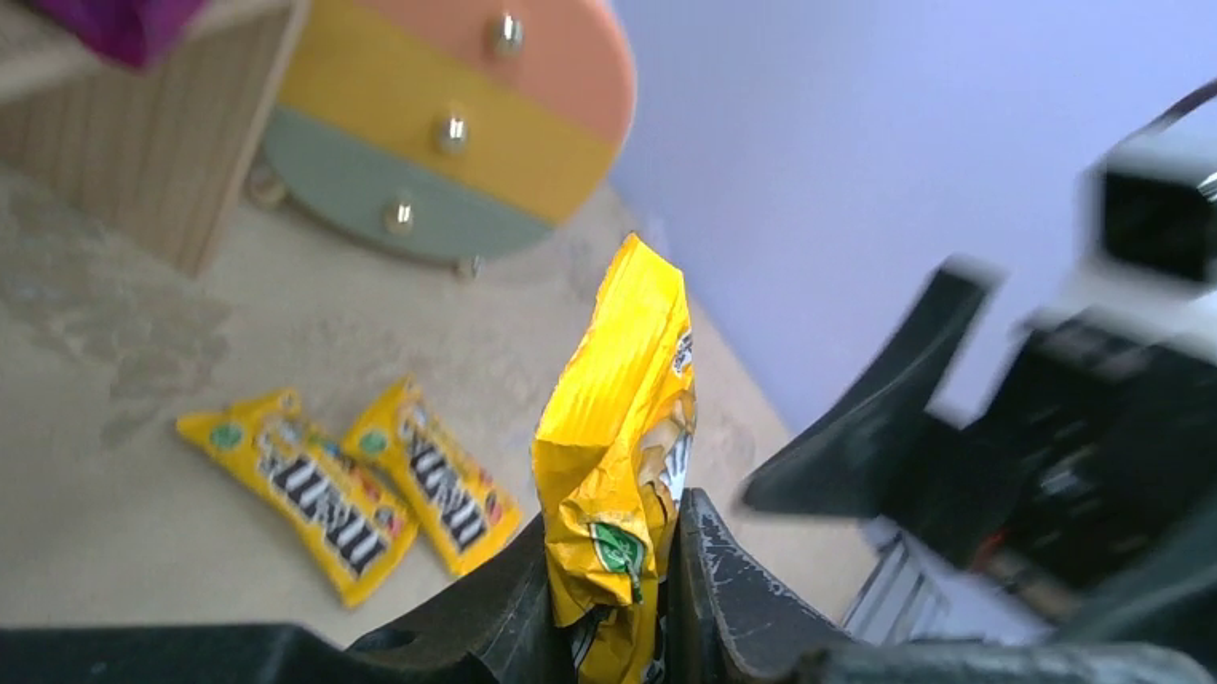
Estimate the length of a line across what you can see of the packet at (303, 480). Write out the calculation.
True span: about 12.6 cm
Edges: (230, 405), (392, 572)
Apparent span = sqrt((392 - 230)^2 + (572 - 405)^2) = 233 px
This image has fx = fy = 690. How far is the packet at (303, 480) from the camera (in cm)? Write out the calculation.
Distance = focal length * true span / apparent span = 690 * 12.6 / 233 = 37.3 cm
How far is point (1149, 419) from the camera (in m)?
0.202
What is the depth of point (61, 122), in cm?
35.8
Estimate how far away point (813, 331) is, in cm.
76.1
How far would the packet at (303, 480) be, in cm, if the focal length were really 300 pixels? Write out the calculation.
Distance = focal length * true span / apparent span = 300 * 12.6 / 233 = 16.2 cm
